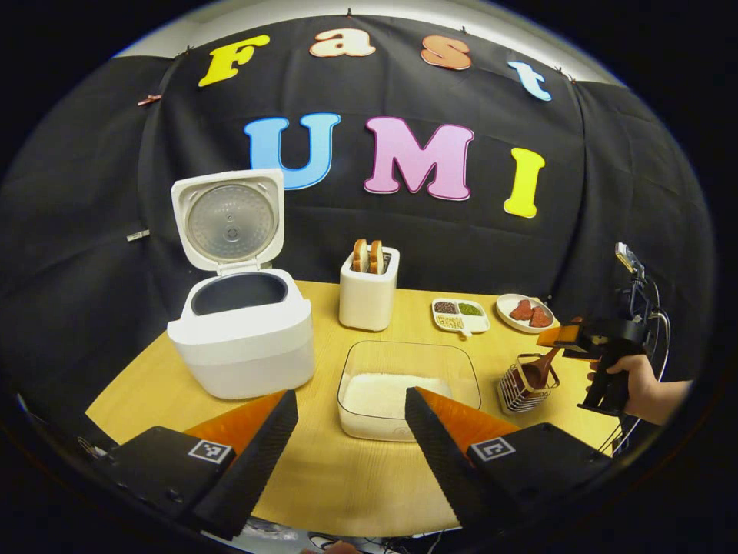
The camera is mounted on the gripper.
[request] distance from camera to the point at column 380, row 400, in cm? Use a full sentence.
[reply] The estimated depth of the point at column 380, row 400 from the camera is 36.0 centimetres.
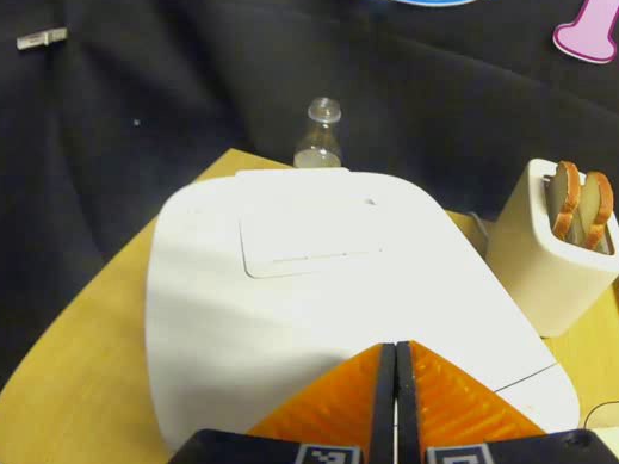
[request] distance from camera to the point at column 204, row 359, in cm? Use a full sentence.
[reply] The estimated depth of the point at column 204, row 359 from the camera is 18.7 centimetres.
